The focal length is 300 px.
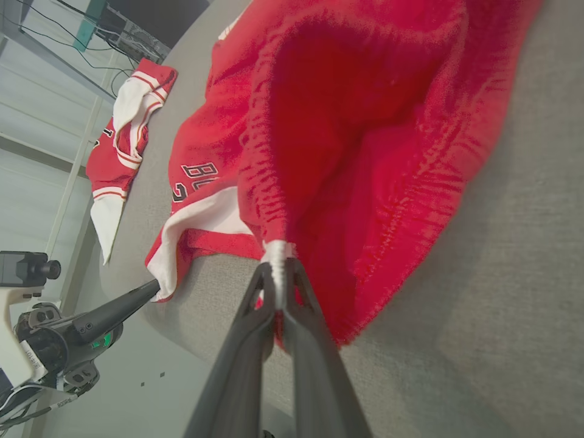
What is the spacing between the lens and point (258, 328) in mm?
73

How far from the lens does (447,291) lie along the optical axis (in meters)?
0.117

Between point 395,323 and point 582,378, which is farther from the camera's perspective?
point 395,323

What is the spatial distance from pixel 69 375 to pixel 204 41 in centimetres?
40.4

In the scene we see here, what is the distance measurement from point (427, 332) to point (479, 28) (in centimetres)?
12.1

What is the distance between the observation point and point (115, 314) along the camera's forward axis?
24.5 cm

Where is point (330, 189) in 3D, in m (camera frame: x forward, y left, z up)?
(0.151, -0.019, 0.015)

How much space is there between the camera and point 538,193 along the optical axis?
0.345ft

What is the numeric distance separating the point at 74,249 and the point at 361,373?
8.169 ft

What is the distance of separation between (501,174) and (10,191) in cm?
251.9

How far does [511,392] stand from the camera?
0.322 feet

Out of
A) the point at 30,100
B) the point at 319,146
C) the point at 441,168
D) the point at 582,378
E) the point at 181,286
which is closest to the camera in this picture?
the point at 582,378

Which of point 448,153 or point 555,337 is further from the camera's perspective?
point 448,153

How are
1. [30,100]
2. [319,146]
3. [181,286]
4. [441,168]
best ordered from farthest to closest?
[30,100] → [181,286] → [319,146] → [441,168]

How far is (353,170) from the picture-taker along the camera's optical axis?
0.149 meters

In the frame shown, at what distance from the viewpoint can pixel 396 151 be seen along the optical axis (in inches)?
5.29

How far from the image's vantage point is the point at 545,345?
0.095 meters

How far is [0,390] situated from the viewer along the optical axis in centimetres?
20.9

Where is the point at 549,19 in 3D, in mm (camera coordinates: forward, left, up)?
(114, -98, 76)

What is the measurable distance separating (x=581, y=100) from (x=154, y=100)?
1.487 feet

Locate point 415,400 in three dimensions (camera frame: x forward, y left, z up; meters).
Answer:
(0.116, -0.047, -0.069)

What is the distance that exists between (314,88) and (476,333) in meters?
0.108

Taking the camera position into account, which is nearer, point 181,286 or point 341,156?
point 341,156
